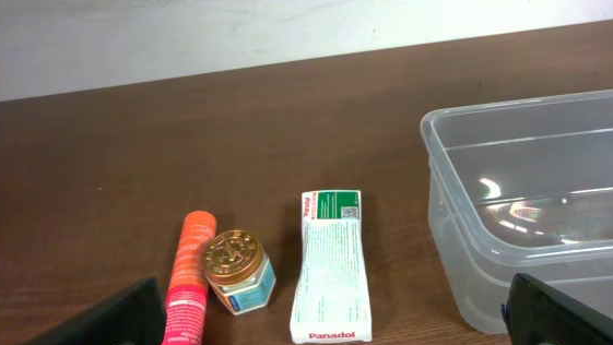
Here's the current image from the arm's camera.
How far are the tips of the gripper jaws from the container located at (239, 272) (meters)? 0.154
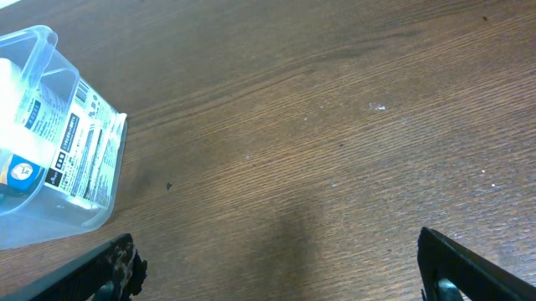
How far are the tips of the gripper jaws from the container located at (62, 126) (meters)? 0.167
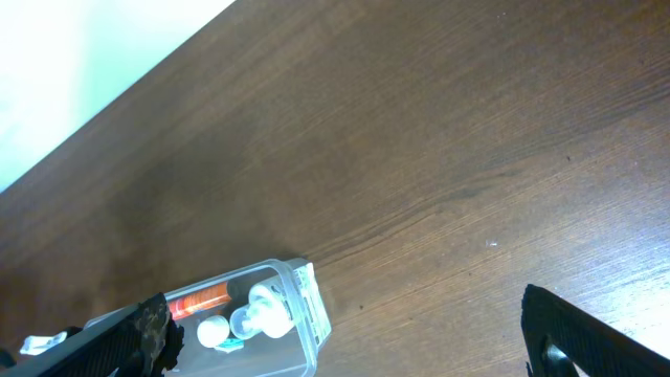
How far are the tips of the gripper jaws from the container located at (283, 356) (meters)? 0.428
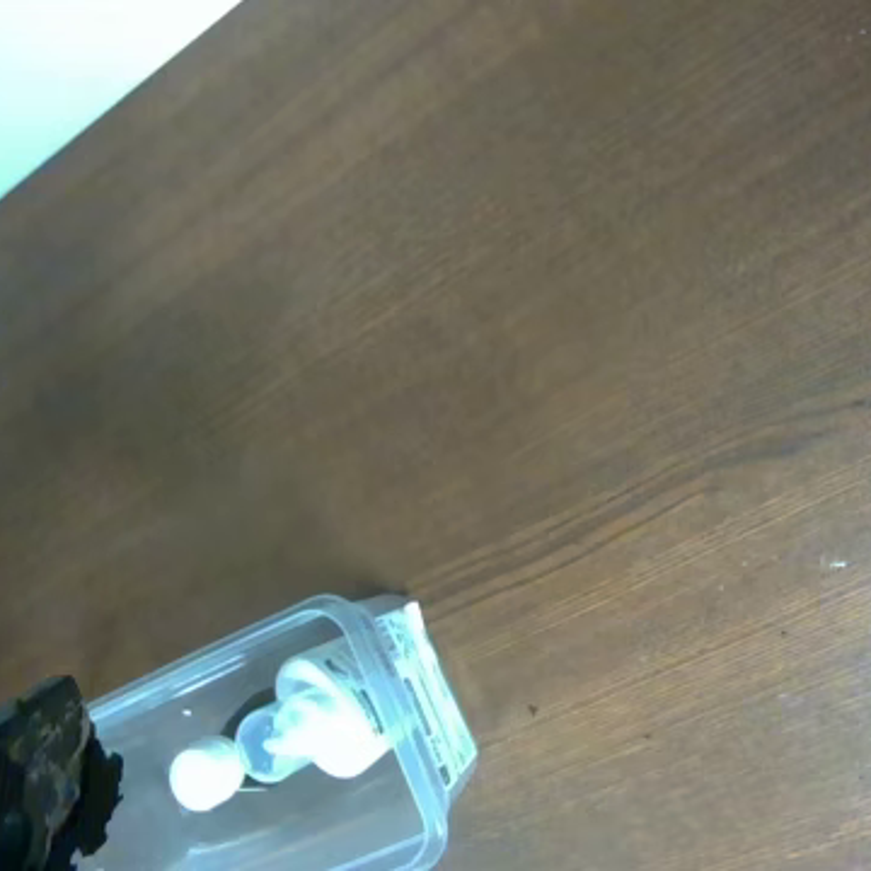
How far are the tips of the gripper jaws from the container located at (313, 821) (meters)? 0.442
